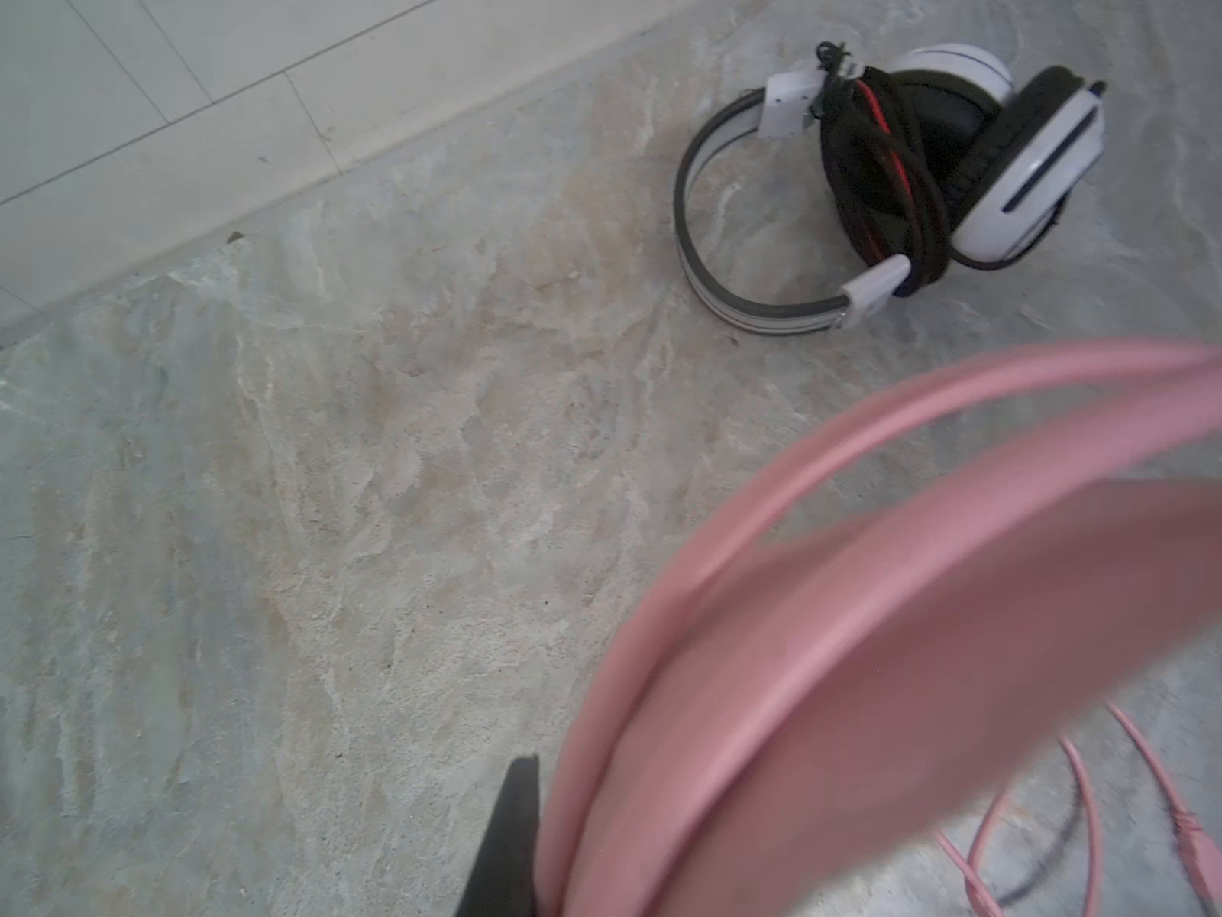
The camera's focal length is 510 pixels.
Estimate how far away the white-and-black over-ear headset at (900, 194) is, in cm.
28.9
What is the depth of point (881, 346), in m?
0.348
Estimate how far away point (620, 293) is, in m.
0.386
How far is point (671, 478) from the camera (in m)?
0.344
